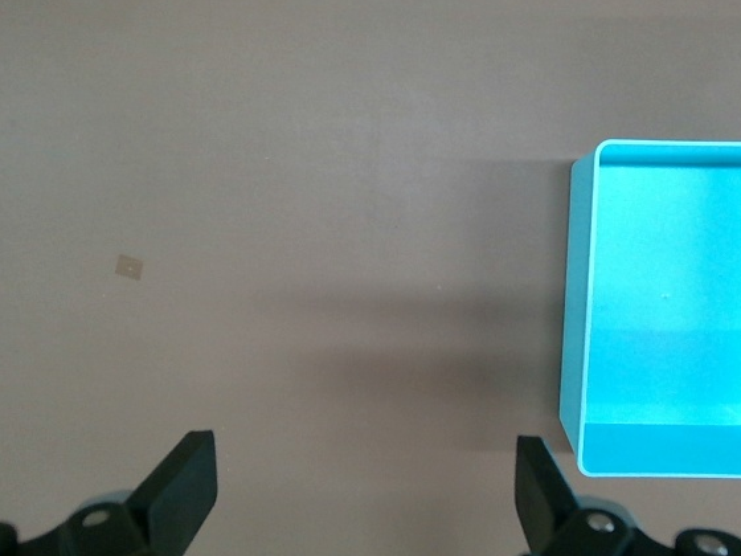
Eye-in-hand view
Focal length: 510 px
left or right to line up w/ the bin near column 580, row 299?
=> Right
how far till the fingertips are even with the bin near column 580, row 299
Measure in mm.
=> Roughly 342mm
